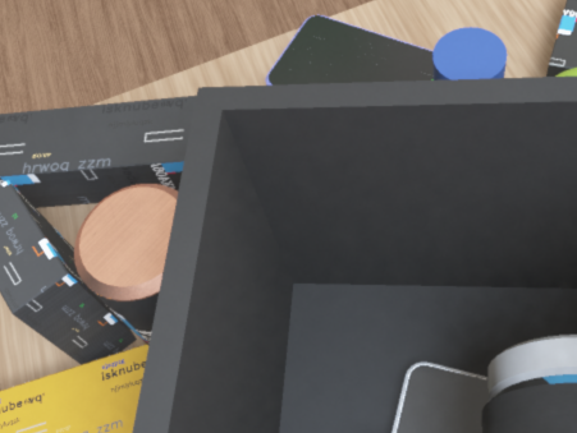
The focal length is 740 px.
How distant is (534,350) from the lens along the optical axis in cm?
27.4

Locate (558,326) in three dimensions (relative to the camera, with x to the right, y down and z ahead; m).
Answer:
(0.140, 0.057, 0.385)

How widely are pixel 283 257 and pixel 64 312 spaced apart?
0.11 meters

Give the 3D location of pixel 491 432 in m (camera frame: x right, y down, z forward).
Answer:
(0.075, 0.080, 0.275)

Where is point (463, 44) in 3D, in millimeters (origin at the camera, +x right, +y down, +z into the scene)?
(73, -72, 305)

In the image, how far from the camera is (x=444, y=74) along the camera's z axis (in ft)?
0.98

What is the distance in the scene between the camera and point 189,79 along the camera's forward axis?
0.51 m

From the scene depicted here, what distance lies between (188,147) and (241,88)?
0.03m

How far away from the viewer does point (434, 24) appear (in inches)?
19.60

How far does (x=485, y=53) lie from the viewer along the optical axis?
0.986 feet

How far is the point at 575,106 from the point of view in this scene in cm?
25.5

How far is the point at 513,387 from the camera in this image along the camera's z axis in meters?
0.27

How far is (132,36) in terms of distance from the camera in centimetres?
138.2

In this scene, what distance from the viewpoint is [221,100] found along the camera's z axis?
279 mm
